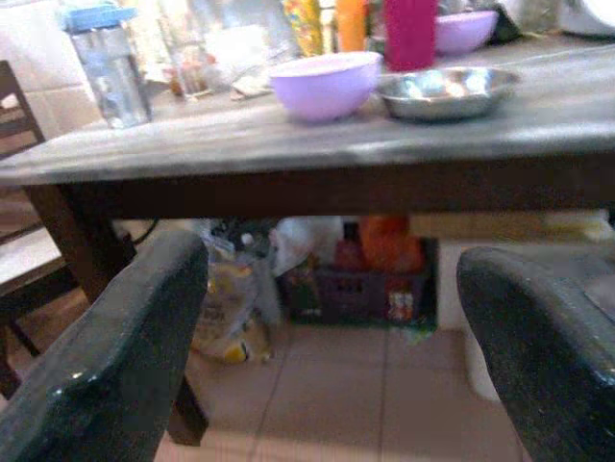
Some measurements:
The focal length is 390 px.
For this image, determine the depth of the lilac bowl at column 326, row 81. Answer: 418 mm
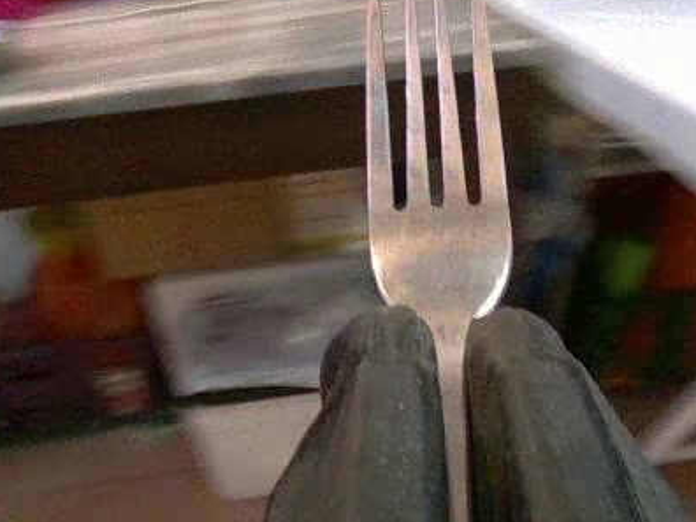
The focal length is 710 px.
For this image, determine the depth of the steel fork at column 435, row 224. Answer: 117 mm
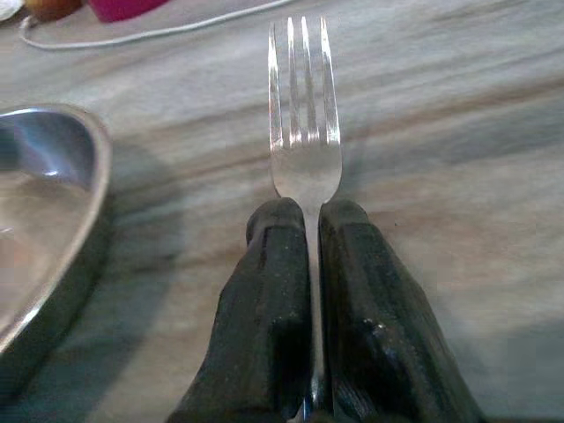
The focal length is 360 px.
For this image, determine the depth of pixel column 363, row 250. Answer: 74 mm
